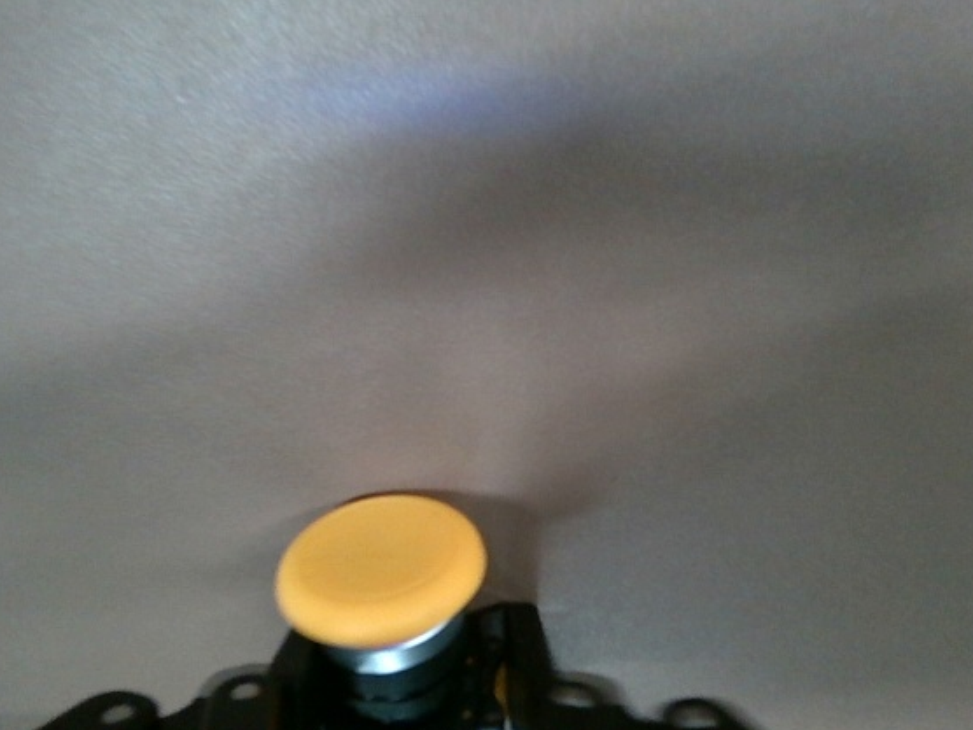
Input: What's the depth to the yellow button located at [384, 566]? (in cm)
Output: 12.4cm
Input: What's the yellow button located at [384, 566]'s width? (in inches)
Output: 1.5in
